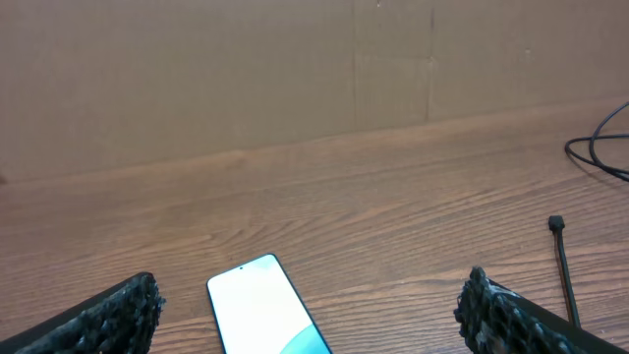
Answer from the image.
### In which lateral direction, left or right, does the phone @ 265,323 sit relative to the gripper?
Left.

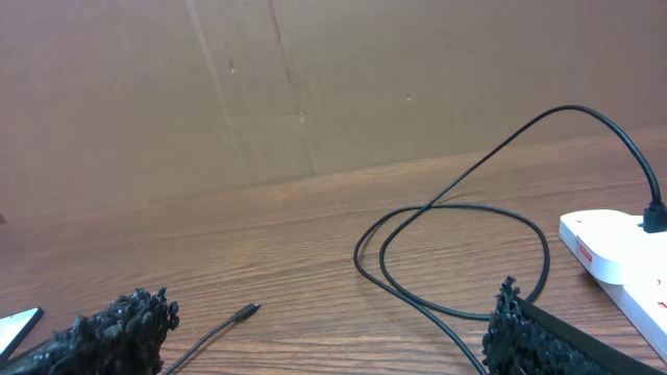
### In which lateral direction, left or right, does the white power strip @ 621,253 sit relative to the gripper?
Right.

